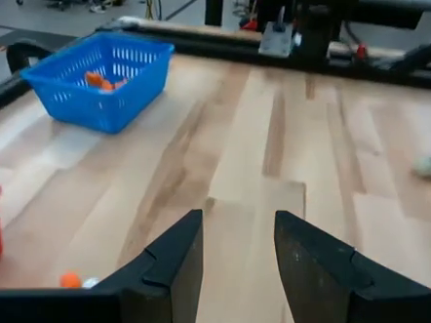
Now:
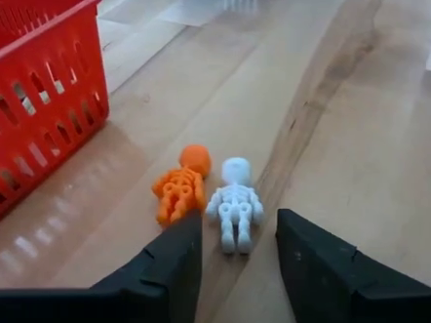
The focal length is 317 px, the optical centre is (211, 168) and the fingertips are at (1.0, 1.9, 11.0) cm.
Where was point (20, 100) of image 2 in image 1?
out of view
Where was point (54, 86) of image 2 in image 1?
out of view
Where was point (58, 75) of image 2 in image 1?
out of view
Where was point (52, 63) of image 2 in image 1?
out of view
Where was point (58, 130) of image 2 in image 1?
out of view
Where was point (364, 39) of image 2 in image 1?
[176, 175]
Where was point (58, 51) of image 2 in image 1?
out of view
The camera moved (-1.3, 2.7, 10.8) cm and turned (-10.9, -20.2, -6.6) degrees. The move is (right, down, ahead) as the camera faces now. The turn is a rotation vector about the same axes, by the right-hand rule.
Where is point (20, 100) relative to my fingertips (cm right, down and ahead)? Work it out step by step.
Same point in image 1: out of view, so can't triangulate
Estimated depth ≈ 11.4 cm
Right of the camera = (x - centre x) · depth / focal length = (20 - 211) · 11.4 / 317 = -6.9 cm
Down from the camera = (y - centre y) · depth / focal length = (100 - 168) · 11.4 / 317 = -2.4 cm
From the fingertips = (right, down, depth) - fingertips = (-6.9, -2.4, 11.4) - (1.0, 1.9, 11.0) = (-7.9, -4.3, 0.4) cm
Between the fingers? no
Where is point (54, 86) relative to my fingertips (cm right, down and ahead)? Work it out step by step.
Same point in image 1: out of view, so can't triangulate
Estimated depth ≈ 12.0 cm
Right of the camera = (x - centre x) · depth / focal length = (54 - 211) · 12.0 / 317 = -5.9 cm
Down from the camera = (y - centre y) · depth / focal length = (86 - 168) · 12.0 / 317 = -3.1 cm
From the fingertips = (right, down, depth) - fingertips = (-5.9, -3.1, 12.0) - (1.0, 1.9, 11.0) = (-6.9, -5.0, 1.0) cm
Between the fingers? no
